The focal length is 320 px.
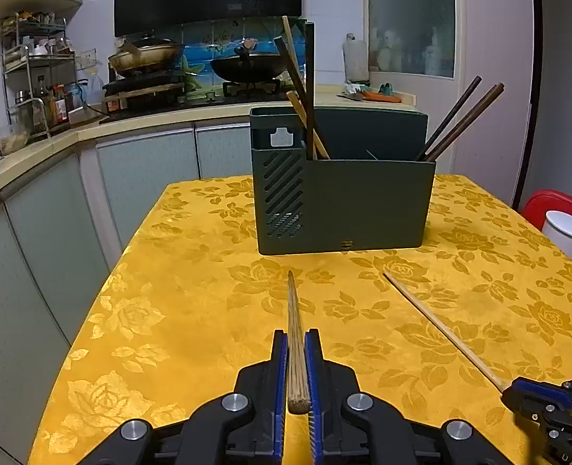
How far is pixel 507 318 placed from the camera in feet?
0.872

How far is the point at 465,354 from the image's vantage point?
23.2 centimetres

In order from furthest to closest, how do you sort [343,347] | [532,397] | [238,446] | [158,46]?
[158,46] > [343,347] > [532,397] > [238,446]

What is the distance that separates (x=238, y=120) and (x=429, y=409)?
3.213ft

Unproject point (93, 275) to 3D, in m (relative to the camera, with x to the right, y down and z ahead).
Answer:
(-0.722, 0.144, 1.037)

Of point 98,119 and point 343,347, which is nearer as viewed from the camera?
point 343,347

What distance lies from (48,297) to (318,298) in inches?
32.66

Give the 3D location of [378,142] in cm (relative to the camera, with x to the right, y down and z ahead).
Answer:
(11.0, -10.9, 36.5)

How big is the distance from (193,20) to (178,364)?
1426 millimetres

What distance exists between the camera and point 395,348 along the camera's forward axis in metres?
0.247

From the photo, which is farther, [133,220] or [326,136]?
[133,220]

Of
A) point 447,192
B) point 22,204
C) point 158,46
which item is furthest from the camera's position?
point 158,46

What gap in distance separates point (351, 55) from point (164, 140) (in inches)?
37.55

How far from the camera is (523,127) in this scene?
80.6 cm

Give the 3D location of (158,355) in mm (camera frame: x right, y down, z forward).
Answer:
(-110, 103, 245)

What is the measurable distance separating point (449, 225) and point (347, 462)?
455 mm

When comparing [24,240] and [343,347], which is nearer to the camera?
[343,347]

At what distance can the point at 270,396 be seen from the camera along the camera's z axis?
7.9cm

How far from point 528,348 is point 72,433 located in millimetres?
402

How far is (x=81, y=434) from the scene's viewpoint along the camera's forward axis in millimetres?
168

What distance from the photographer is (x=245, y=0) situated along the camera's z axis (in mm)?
1136

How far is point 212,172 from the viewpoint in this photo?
106.6 centimetres

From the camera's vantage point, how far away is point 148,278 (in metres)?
0.344
